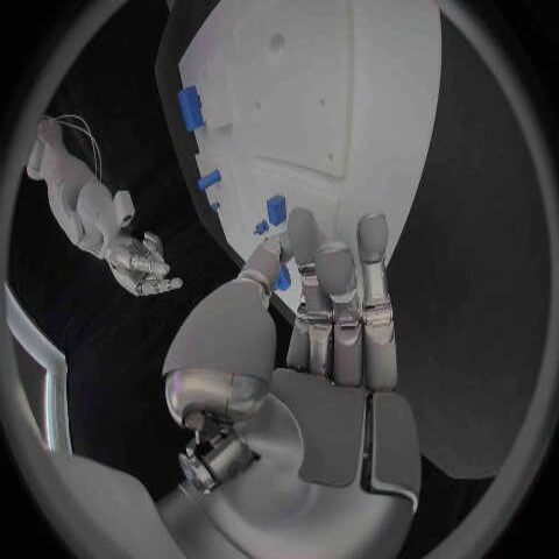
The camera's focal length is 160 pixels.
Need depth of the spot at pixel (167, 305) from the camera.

88.3 centimeters

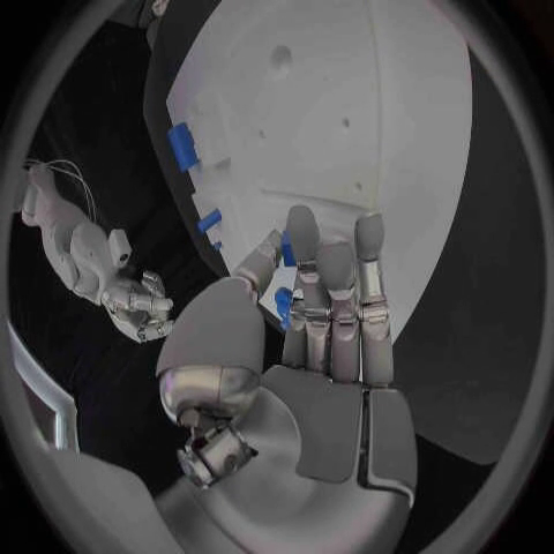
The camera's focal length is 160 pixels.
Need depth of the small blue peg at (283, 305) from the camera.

22.5 centimeters

